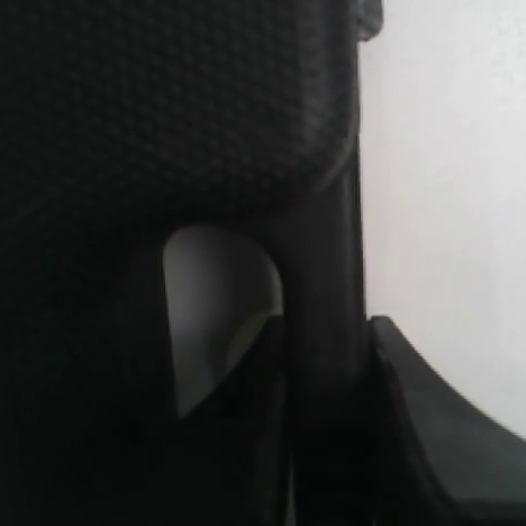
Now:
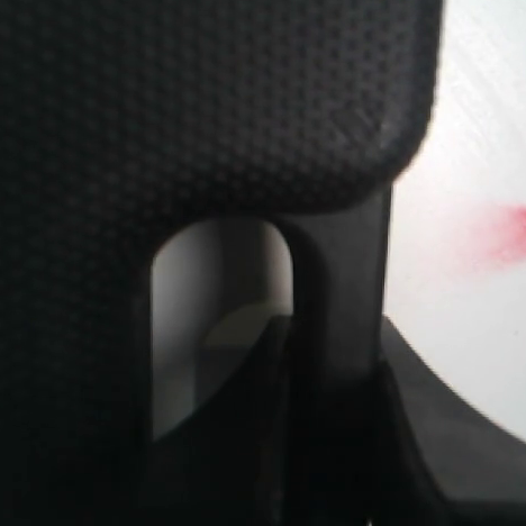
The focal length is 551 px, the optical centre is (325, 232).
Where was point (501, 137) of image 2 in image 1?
out of view
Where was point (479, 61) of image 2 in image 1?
out of view
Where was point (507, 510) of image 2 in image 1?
on the gripper
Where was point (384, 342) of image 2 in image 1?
on the gripper
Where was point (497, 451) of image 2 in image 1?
on the gripper
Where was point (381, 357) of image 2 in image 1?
on the gripper
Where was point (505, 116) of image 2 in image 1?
out of view
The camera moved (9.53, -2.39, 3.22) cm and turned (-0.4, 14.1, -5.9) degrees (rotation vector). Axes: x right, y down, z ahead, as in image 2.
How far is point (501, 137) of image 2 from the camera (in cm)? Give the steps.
Match in image 1: out of view, so can't triangulate
Depth by eye ≈ 12.8 cm
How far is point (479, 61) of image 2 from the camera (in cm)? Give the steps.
Match in image 1: out of view, so can't triangulate
Depth by eye ≈ 12.3 cm
